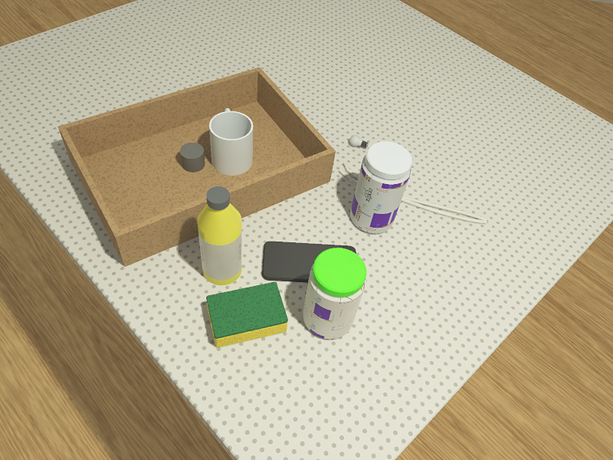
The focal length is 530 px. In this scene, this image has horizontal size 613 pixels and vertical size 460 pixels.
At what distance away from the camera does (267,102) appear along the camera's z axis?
3.389 ft

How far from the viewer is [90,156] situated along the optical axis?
0.937m

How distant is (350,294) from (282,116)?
1.479 ft

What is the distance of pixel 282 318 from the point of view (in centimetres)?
74.0

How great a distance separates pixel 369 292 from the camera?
821 mm

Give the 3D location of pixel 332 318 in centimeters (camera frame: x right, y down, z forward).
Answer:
(3.4, 11.8, 71.2)

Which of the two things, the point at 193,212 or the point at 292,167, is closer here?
the point at 193,212

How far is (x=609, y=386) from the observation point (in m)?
1.582

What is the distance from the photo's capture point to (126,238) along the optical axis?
0.765 metres

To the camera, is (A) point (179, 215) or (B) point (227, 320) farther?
(A) point (179, 215)

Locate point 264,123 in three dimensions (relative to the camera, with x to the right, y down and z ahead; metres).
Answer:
(-0.081, -0.206, 1.032)

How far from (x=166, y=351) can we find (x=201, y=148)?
1.203 ft

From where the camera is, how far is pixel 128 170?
92.5 cm

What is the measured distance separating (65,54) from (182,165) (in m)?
0.423

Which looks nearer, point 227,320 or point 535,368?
point 227,320

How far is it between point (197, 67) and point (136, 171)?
31.9 centimetres

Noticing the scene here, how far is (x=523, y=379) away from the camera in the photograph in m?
1.571
